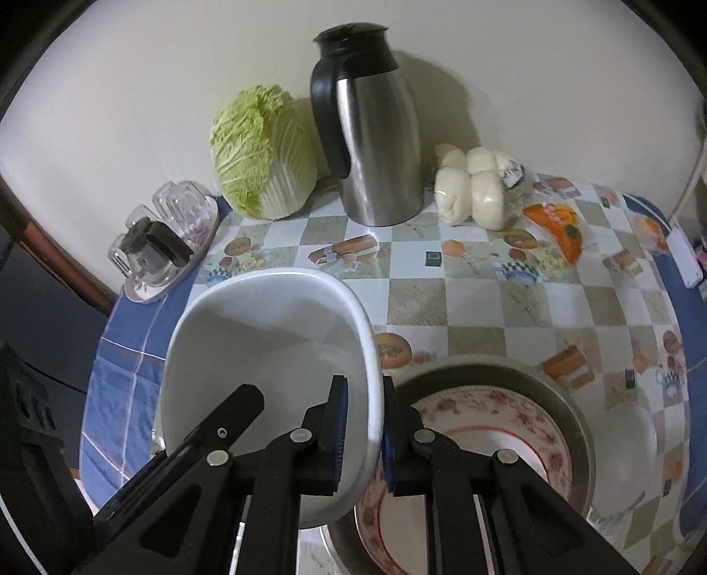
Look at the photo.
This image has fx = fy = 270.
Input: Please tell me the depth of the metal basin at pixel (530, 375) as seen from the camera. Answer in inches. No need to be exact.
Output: The metal basin at pixel (530, 375) sits about 7 in away.
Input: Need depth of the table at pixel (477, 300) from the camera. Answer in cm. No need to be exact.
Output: That's 29 cm.
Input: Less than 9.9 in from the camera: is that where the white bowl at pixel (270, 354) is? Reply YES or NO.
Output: YES
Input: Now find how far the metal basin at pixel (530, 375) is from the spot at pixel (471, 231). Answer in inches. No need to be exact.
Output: Best guess: 9 in.
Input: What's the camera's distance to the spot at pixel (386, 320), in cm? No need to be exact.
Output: It's about 30 cm away.
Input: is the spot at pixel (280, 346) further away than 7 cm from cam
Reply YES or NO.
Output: YES
